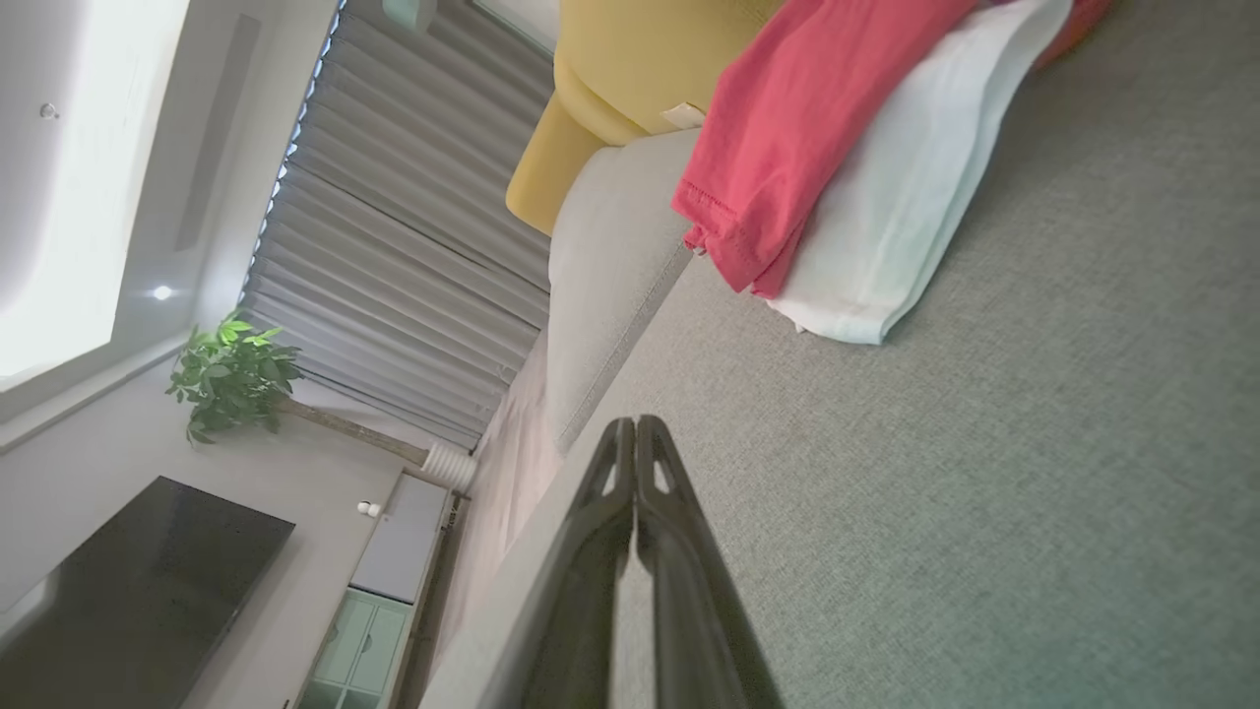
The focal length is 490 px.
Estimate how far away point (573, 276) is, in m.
1.05
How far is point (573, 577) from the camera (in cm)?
6.7
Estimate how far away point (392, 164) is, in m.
3.32
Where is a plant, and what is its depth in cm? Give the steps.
Location: (230, 378)
Edges: (206, 443), (255, 329)
Apparent size = √((255 − 206)² + (443 − 329)²) = 124 px
Real size ≈ 76.4 cm
Depth = focal length × real size / apparent size = 490 × 76.4 / 124 = 301.9 cm
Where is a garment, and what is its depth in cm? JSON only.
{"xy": [842, 144], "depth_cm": 17.6}
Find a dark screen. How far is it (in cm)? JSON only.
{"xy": [127, 581], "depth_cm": 194.2}
